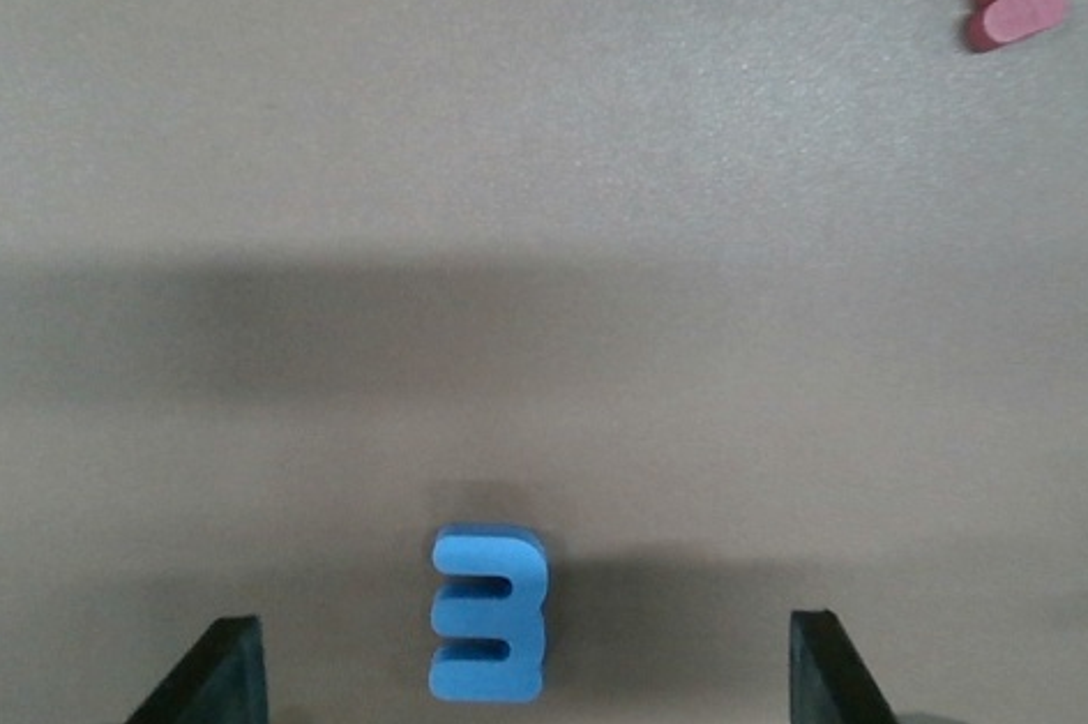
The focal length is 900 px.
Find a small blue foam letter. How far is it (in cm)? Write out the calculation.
Location: (487, 609)
Endpoints: (487, 699), (490, 524)
Size in the image = √((490 - 487)² + (699 - 524)²) = 175 px
Physical size ≈ 3.7 cm
Distance = focal length · physical size / size in the image = 900 · 3.7 / 175 = 19.0 cm
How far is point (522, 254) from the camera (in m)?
0.18
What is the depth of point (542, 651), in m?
0.18
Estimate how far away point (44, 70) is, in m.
0.18
